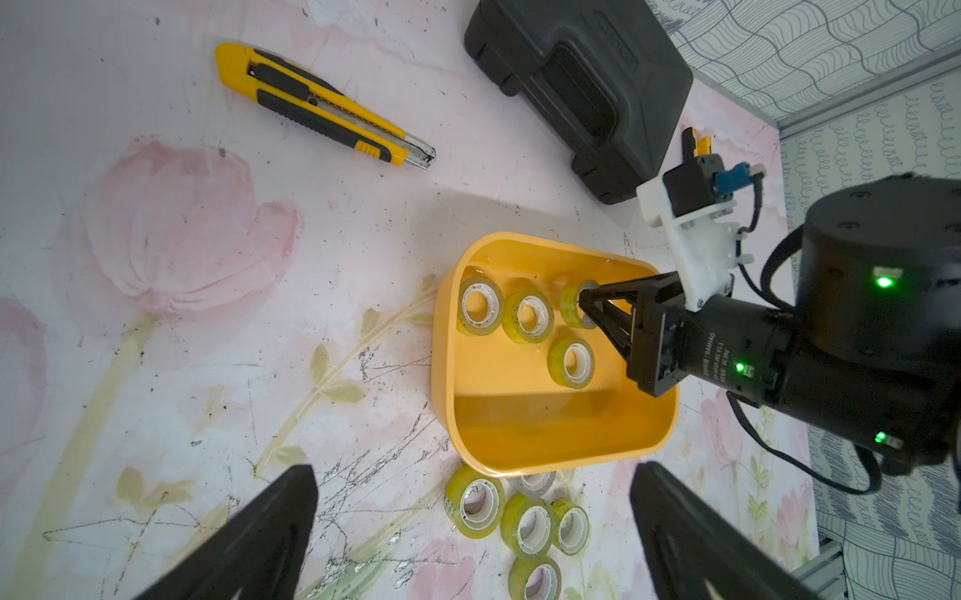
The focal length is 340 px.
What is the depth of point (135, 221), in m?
0.205
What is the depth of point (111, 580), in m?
0.185
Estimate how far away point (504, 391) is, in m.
0.307
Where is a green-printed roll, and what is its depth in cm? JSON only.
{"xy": [475, 492], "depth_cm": 28.4}
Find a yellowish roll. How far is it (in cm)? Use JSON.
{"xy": [535, 576], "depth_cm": 29.8}
